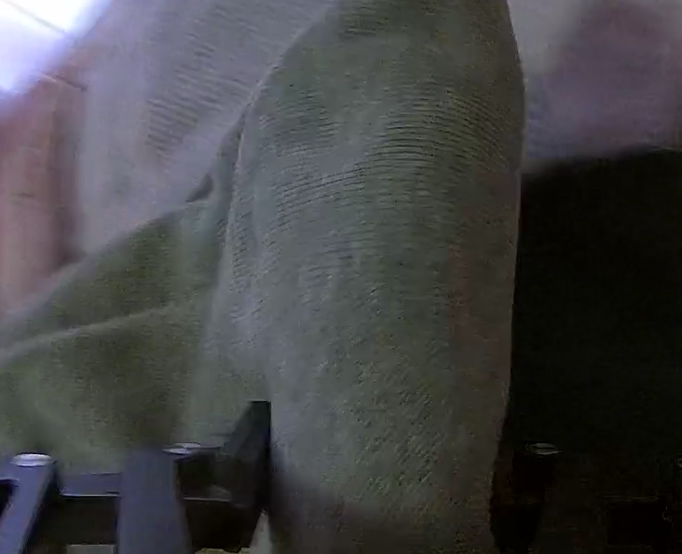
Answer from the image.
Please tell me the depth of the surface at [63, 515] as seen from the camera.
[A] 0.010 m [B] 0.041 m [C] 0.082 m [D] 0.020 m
[C] 0.082 m
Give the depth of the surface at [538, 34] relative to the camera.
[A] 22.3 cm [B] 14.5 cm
[A] 22.3 cm
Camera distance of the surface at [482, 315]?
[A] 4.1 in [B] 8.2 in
[A] 4.1 in
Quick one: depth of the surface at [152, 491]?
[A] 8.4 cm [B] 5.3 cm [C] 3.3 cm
[A] 8.4 cm
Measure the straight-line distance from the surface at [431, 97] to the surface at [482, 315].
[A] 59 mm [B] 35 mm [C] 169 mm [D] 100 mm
[B] 35 mm
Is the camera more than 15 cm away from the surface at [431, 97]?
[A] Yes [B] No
[B] No
